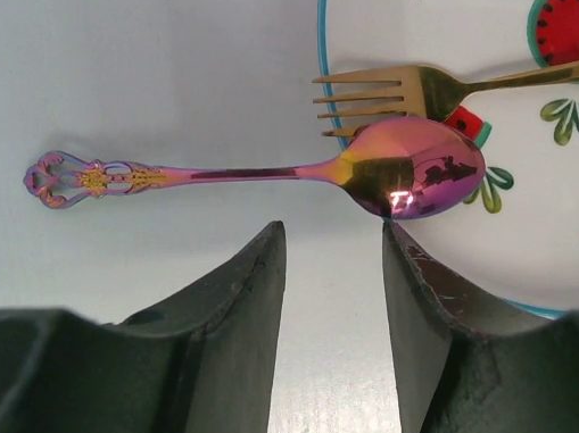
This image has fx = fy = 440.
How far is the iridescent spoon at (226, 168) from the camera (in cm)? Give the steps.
True size ≈ 16.1 cm
Edge pixels: (29, 168), (485, 168)
Size in the image = 485 - 29 = 456 px
Depth = focal length · true size / size in the image = 440 · 16.1 / 456 = 15.5 cm
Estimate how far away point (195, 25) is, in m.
0.16
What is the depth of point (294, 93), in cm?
16.6
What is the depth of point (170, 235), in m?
0.17
